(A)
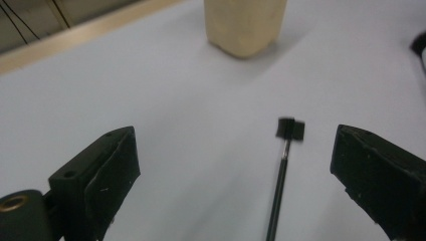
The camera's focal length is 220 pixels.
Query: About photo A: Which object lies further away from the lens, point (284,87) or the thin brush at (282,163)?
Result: Point (284,87).
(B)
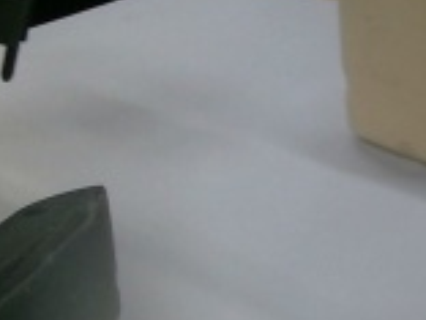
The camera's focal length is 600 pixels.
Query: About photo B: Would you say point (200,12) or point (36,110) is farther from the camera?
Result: Point (200,12).
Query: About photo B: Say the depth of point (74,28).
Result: Approximately 61.3 centimeters.
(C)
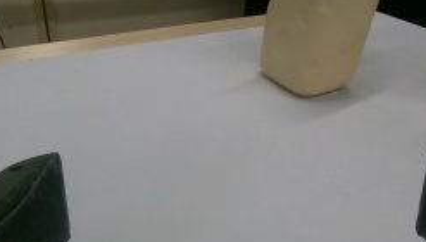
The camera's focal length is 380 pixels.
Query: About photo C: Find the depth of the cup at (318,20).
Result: Approximately 33.4 centimeters.
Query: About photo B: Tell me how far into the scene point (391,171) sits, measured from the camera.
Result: Approximately 31.2 centimeters.
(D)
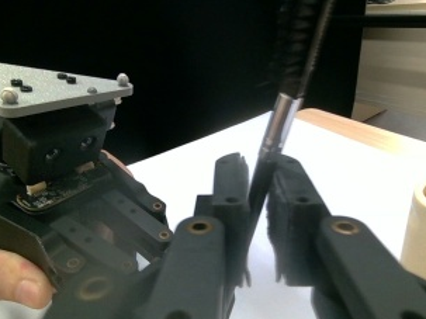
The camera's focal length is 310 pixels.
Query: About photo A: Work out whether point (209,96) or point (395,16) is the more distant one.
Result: Point (395,16).
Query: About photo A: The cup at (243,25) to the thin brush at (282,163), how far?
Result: Approximately 15.5 centimeters.
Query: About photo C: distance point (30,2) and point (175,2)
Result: Approximately 61.2 centimeters.
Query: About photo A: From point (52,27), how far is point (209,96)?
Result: Approximately 136.4 centimeters.
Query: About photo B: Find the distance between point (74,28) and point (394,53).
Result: Approximately 40.0 centimeters.
